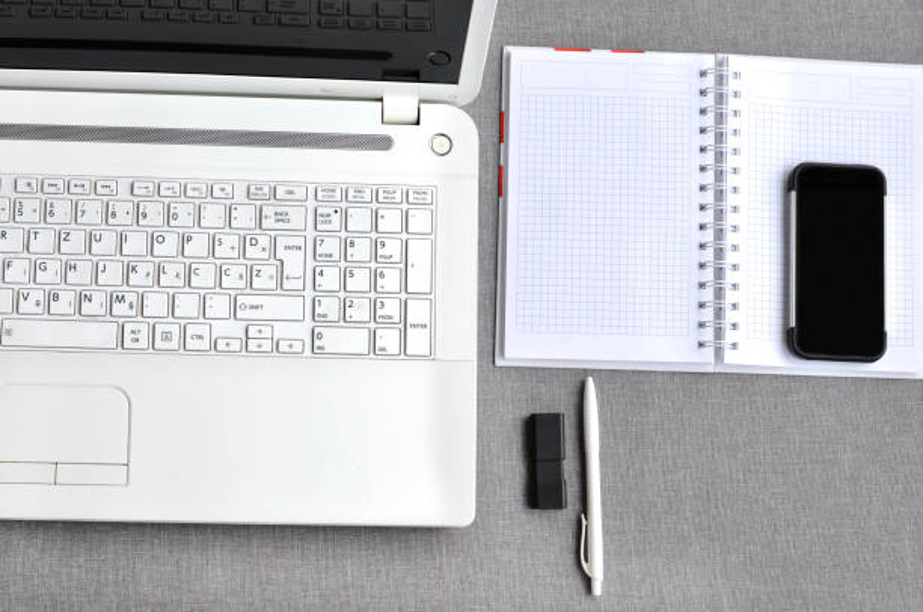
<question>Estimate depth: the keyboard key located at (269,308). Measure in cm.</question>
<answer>Roughly 74.7 cm.</answer>
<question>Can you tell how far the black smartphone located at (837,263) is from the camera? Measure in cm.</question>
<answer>79.6 cm, roughly.</answer>
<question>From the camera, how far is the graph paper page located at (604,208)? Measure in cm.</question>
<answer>The graph paper page located at (604,208) sits about 80.6 cm away.</answer>
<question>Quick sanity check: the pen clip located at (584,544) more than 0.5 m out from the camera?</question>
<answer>Yes.</answer>
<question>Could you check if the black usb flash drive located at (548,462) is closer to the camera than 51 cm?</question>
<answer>No.</answer>
